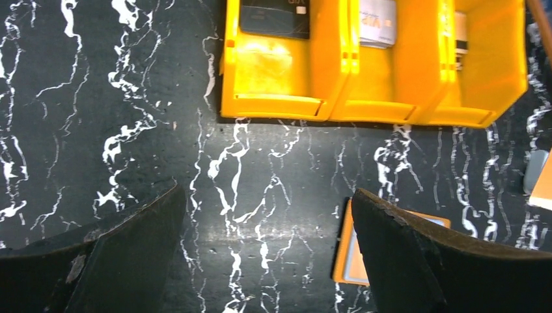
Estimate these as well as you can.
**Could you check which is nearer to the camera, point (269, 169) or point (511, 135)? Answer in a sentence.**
It looks like point (269, 169) is nearer.

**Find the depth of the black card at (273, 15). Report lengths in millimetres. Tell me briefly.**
334 millimetres from the camera.

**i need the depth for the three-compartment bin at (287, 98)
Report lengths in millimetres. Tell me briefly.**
Roughly 293 millimetres from the viewpoint.

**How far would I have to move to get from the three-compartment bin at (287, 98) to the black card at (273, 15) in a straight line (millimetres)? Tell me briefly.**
Approximately 115 millimetres.

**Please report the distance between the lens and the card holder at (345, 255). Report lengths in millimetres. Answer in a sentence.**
It's roughly 347 millimetres from the lens.

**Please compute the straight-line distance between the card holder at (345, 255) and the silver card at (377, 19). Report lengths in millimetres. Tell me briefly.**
roughly 302 millimetres

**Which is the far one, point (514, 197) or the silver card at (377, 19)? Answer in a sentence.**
That would be point (514, 197).

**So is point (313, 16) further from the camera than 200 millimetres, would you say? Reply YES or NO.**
YES

